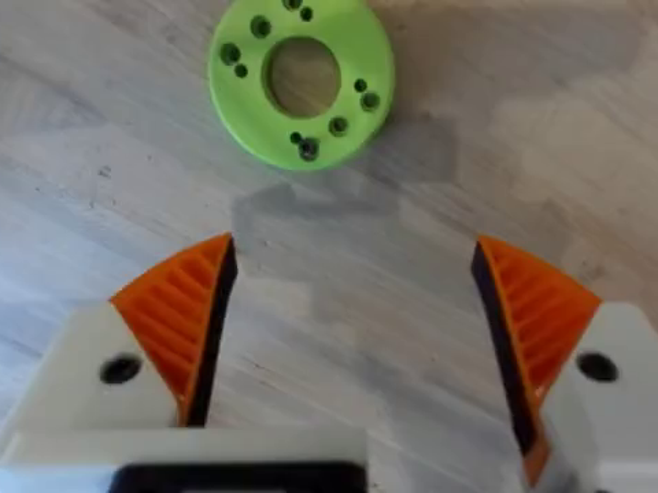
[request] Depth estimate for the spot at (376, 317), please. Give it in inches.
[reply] It's about 11.9 in away.
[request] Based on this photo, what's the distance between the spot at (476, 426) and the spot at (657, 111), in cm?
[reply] That's roughly 21.7 cm.
